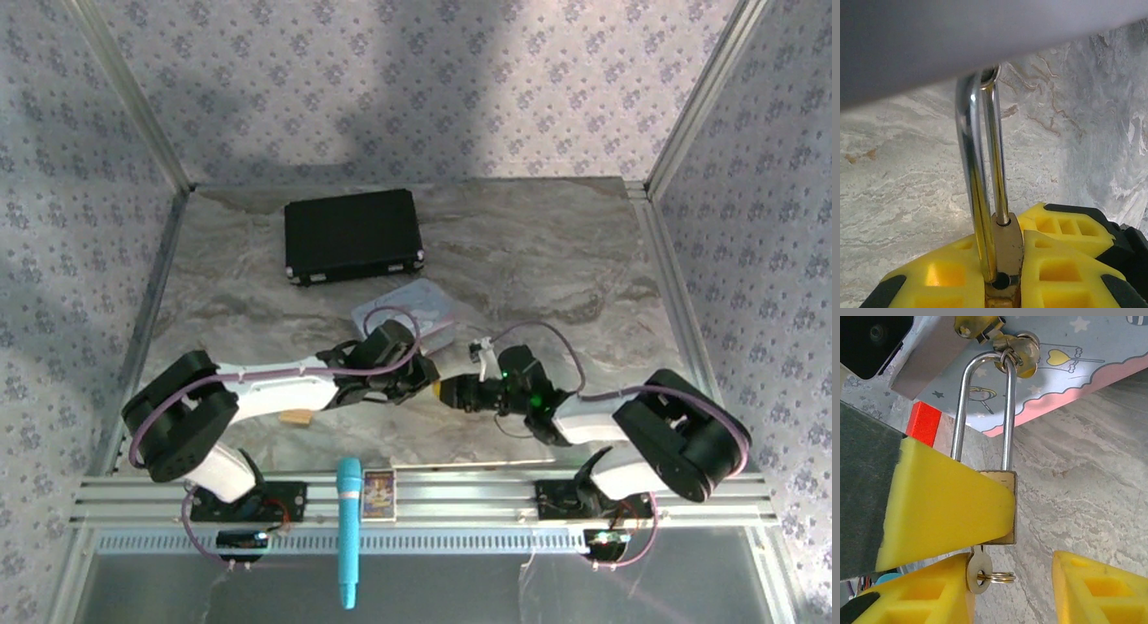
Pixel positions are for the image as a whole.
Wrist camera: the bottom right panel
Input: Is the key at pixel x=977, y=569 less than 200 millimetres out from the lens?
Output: yes
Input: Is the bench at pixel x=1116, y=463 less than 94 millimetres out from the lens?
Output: no
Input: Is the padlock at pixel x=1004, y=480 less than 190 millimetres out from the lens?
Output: yes
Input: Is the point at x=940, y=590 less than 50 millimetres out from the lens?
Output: no
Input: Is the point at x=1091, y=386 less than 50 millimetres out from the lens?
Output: no
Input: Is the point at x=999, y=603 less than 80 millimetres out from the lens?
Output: no
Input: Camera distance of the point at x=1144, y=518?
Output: It's about 102 millimetres away.
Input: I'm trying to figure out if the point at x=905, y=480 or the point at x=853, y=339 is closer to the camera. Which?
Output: That's the point at x=905, y=480.
